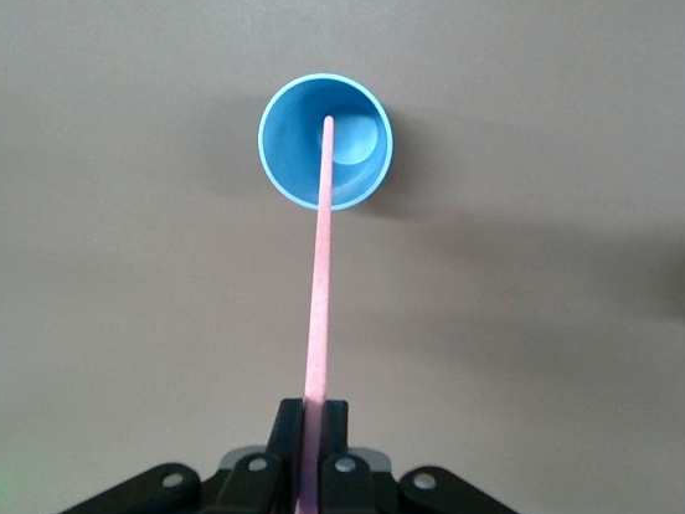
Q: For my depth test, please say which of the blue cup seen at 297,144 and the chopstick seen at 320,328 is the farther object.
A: The blue cup.
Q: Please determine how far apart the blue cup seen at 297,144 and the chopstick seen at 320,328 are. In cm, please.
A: 18.1 cm.
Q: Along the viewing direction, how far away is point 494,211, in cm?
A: 37.6 cm.
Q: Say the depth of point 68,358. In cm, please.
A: 47.0 cm.
